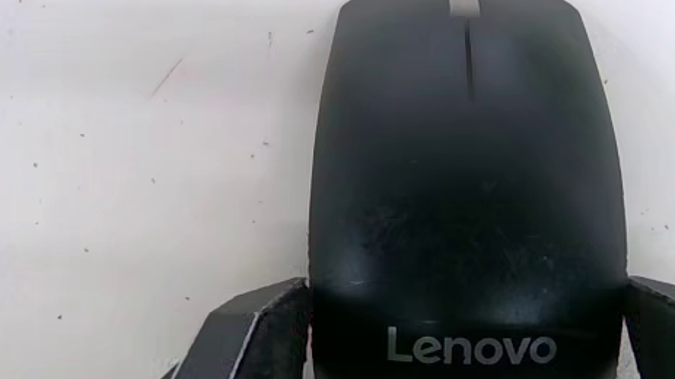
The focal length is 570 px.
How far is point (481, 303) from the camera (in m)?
0.088
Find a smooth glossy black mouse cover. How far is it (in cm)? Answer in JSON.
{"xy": [470, 242], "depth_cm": 9.1}
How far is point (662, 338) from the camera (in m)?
0.087
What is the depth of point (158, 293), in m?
0.114
